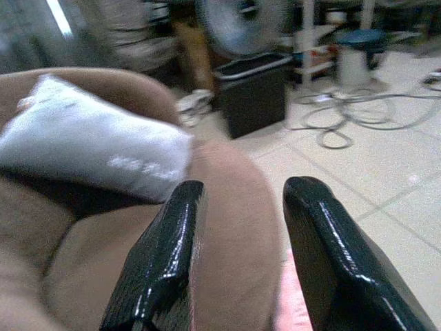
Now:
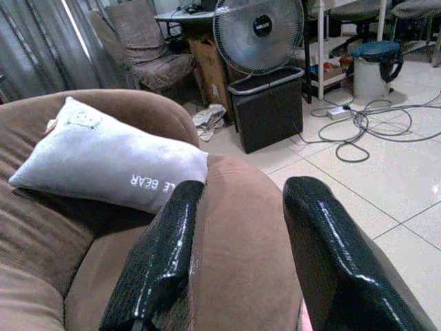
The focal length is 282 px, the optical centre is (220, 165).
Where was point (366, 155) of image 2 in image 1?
[348, 142]
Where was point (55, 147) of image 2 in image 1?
[30, 126]
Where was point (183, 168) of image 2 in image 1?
[167, 150]
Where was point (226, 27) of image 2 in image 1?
[212, 9]
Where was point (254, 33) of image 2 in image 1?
[240, 16]
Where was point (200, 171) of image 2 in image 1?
[184, 153]
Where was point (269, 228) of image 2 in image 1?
[251, 210]
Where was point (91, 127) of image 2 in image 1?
[69, 106]
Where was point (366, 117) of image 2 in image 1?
[349, 105]
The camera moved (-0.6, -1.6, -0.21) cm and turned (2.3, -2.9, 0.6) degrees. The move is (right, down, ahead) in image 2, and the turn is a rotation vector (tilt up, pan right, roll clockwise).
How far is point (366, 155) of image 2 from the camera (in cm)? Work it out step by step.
Same point in image 1: (348, 142)
Lens distortion: small
Corrected for the turn = (348, 142) rotated by (-2.3, 2.9, -0.6) degrees = (365, 151)
Disparity in y = 151 − 155 = -4 px, too small to triangulate
Depth ≈ 132.7 cm
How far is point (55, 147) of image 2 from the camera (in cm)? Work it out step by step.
Same point in image 1: (30, 126)
Lens distortion: small
Corrected for the turn = (30, 126) rotated by (-2.3, 2.9, -0.6) degrees = (51, 140)
Disparity in y = 140 − 147 = -7 px, too small to triangulate
Depth ≈ 60.9 cm
